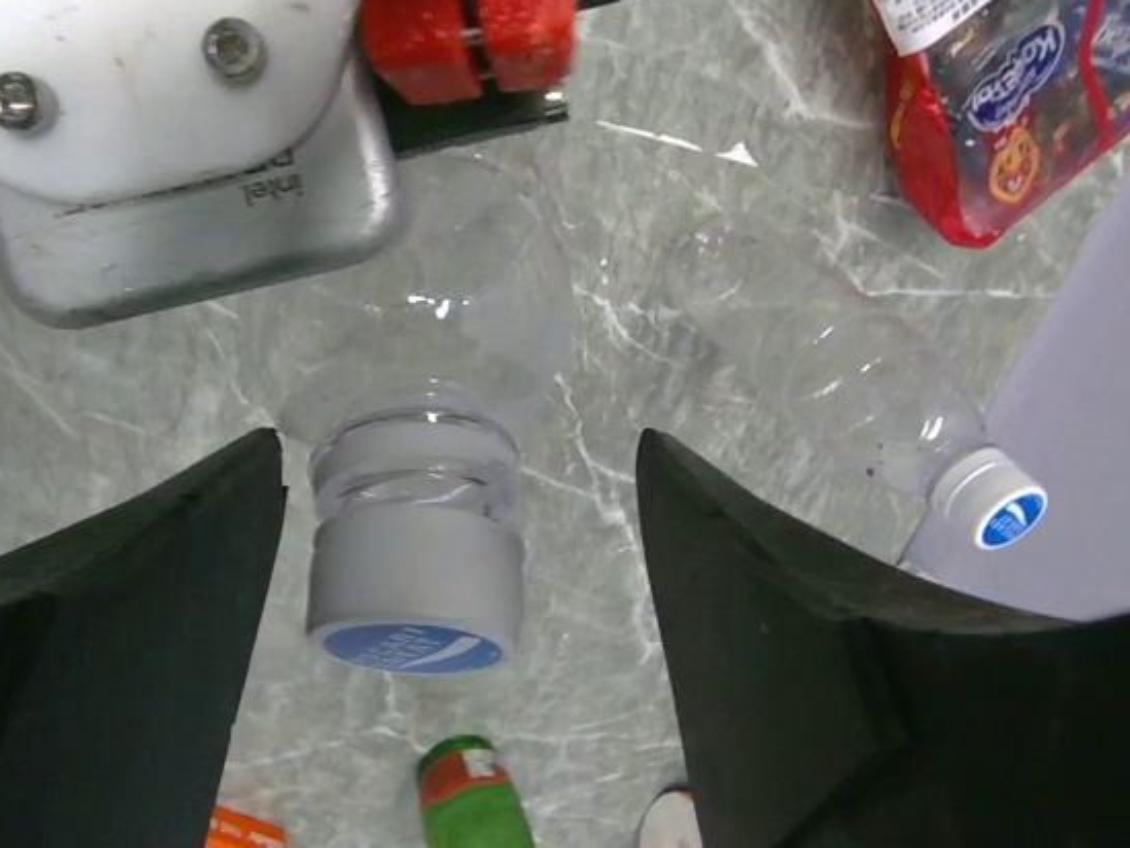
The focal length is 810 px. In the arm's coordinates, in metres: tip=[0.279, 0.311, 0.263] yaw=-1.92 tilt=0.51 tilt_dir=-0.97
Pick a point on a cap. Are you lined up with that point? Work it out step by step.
Cap: pixel (414, 581)
Where the gripper would land: (457, 449)
Error right in the picture ~ -0.018 m
Error up in the picture ~ 0.011 m, after correcting for the viewing angle (in raw pixels, the point is below the landing spot)
Picture right, in the arm's axes = (cos(yaw), sin(yaw)) = (cos(-1.92), sin(-1.92)) = (-0.342, -0.940)
Picture up, in the arm's axes = (-sin(yaw), cos(yaw)) = (0.940, -0.342)
Move = error right * picture right + error up * picture up = -0.018 * (-0.342, -0.940) + 0.011 * (0.940, -0.342) = (0.016, 0.013) m
Goal = tip + move = (0.279, 0.311) + (0.016, 0.013) = (0.295, 0.324) m
Distance to move = sqrt(0.016**2 + 0.013**2) = 0.021 m
Lined up (within 0.02 m)? 0.021 >= 0.02, so no
